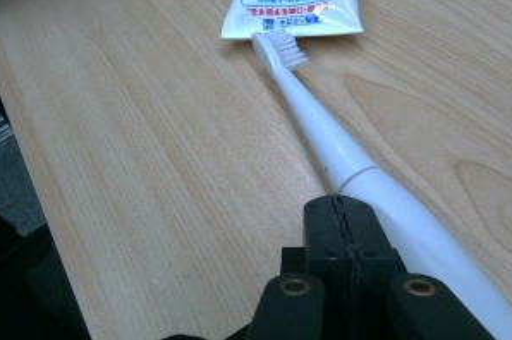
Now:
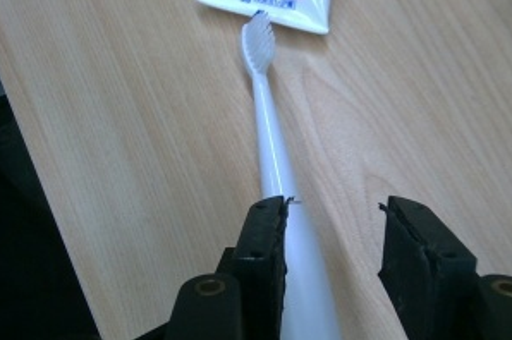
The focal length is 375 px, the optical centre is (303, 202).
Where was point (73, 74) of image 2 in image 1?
[97, 138]
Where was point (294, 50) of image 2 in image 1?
[329, 61]
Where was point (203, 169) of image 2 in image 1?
[249, 200]
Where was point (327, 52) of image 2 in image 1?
[366, 55]
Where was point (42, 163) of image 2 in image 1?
[62, 235]
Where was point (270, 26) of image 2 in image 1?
[297, 41]
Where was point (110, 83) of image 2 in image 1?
[136, 137]
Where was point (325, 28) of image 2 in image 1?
[360, 29]
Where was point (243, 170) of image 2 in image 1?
[298, 192]
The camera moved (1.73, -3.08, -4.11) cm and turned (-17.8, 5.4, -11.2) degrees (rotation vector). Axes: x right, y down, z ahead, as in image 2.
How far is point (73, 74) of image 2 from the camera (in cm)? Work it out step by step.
In image 1: (97, 138)
Lens distortion: small
Corrected for the turn = (97, 138) rotated by (17.8, -5.4, 11.2) degrees = (49, -55)
Parallax in y = -55 - 74 = -129 px
Pixels from centre = -55 - 202 = -257 px
Depth = (focal length * move down - pixels from centre * move ahead) / parallax = (375 * (-3.08) - (-257) * (-4.11)) / (-129) = (-1155 - 1056.27) / (-129) = -2211.27 / (-129) = 17.1 cm
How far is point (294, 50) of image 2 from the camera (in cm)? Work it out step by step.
In image 1: (329, 61)
Lens distortion: small
Corrected for the turn = (329, 61) rotated by (17.8, -5.4, 11.2) degrees = (340, -87)
Parallax in y = -87 - 50 = -137 px
Pixels from centre = -87 - 202 = -289 px
Depth = (focal length * move down - pixels from centre * move ahead) / parallax = (375 * (-3.08) - (-289) * (-4.11)) / (-137) = (-1155 - 1187.79) / (-137) = -2342.79 / (-137) = 17.1 cm
